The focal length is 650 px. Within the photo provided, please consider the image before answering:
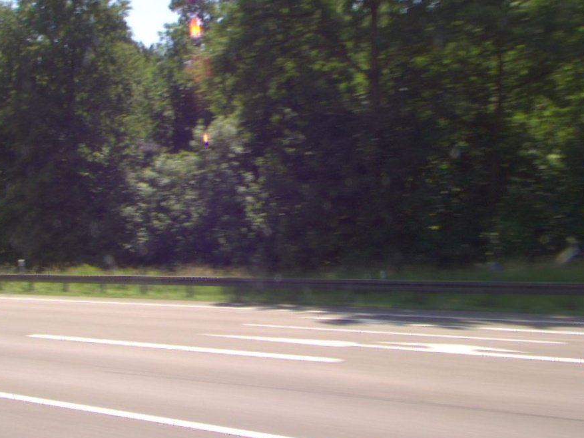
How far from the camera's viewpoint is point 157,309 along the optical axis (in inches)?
700

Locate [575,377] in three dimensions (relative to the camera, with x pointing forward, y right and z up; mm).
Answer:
(8436, 3434, -1879)

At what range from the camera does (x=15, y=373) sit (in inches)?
314

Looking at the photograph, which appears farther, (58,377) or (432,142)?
(432,142)

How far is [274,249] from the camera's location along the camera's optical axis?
111ft

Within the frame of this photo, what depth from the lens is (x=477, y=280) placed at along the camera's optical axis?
21.7m

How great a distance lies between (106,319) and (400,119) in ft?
63.8

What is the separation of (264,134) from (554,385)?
32.8 metres

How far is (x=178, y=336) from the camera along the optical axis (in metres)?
11.9

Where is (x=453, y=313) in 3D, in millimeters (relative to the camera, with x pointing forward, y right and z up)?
(17335, 4091, -2361)

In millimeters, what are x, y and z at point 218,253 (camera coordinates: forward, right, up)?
(33238, -3827, -1692)

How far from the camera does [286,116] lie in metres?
33.2

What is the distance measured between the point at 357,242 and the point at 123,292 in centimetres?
1175

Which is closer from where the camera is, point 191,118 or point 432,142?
point 432,142

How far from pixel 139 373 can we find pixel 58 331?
514cm

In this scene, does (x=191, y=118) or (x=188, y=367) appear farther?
(x=191, y=118)

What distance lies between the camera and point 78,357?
936 cm

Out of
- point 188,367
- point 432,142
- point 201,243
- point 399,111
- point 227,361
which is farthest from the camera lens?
point 201,243

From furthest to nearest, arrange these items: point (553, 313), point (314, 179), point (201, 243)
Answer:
point (314, 179) > point (201, 243) > point (553, 313)

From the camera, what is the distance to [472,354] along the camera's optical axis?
1021 centimetres

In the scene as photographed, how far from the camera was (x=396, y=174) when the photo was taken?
2935 cm

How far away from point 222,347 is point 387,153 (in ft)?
71.3

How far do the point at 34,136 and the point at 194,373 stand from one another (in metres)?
34.2
